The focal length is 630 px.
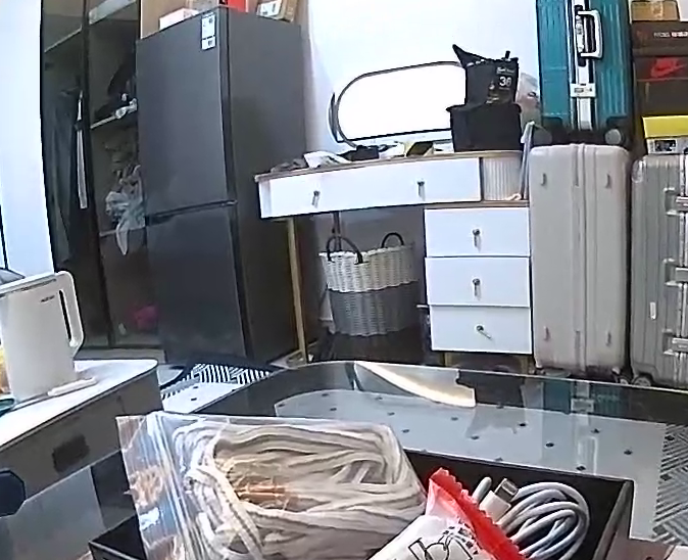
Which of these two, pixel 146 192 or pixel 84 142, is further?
pixel 84 142

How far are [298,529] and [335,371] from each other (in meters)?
0.51

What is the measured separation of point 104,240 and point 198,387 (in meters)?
1.05

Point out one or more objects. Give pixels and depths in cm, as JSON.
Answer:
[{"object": "white kettle", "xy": [40, 336], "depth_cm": 111.6}]

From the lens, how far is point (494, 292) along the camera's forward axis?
1.96 metres

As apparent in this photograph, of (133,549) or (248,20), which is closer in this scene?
(133,549)

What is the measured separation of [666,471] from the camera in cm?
38.0

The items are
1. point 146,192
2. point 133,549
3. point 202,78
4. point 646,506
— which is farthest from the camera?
point 146,192

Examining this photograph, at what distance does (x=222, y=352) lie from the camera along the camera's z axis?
2513mm

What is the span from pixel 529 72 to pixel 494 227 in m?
0.56

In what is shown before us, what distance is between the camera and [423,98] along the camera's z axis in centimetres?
237.8

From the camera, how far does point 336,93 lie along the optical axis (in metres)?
2.60

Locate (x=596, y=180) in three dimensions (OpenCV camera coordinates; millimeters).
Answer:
(714, -319, 1728)

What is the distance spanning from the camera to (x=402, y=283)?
2.22 metres

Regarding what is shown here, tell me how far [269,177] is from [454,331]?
89.2 centimetres

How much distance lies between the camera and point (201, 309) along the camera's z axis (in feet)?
8.30

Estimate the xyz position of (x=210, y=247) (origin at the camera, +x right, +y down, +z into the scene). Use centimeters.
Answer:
(-52.3, -14.2, 244.5)

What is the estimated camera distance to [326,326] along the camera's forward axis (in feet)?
8.39
